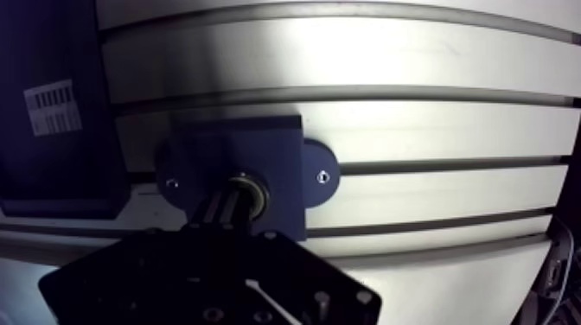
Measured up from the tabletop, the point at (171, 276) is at 11.7 centimetres.
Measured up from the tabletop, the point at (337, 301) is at 12.2 centimetres.
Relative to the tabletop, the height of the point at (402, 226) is 0.0 centimetres.
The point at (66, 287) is 12.6 centimetres above the tabletop.
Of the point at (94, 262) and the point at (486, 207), the point at (94, 262) is higher.
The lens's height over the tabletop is 19.0 centimetres.
